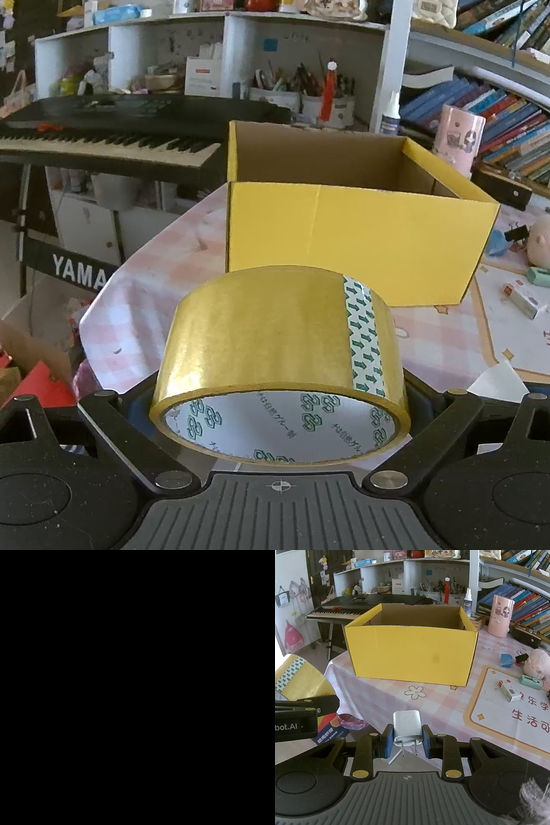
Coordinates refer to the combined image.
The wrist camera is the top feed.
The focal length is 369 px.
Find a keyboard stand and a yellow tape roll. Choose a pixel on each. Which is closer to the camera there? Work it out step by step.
Keyboard stand: pixel (77, 267), depth: about 99.6 cm
Yellow tape roll: pixel (281, 353), depth: about 9.3 cm
Comparison: 9.3 < 99.6
Closer: yellow tape roll
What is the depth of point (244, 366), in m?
0.09
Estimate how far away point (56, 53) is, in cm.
96.6
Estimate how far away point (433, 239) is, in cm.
30.1
